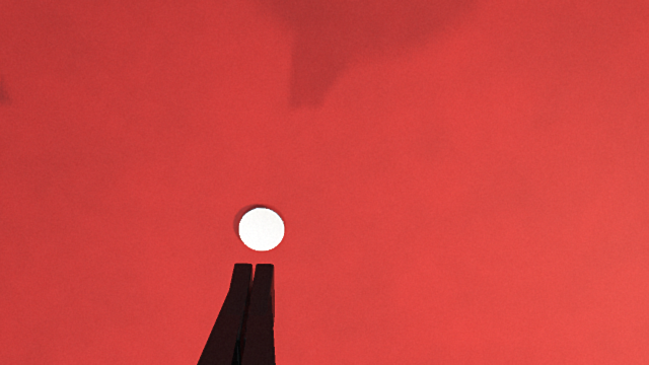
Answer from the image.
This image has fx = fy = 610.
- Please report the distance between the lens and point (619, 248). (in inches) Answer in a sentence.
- Point (619, 248) appears at a camera distance of 10.0 in.
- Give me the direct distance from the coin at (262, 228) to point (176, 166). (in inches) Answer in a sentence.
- The real-world distance between the coin at (262, 228) and point (176, 166) is approximately 1.6 in.
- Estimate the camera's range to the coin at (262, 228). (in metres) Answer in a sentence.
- The distance from the camera to the coin at (262, 228) is 0.244 m.
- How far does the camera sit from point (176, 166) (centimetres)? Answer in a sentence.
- The camera sees point (176, 166) at a depth of 23.7 cm.
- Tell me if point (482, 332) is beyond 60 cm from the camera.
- No
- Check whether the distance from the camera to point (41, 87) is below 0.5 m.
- Yes
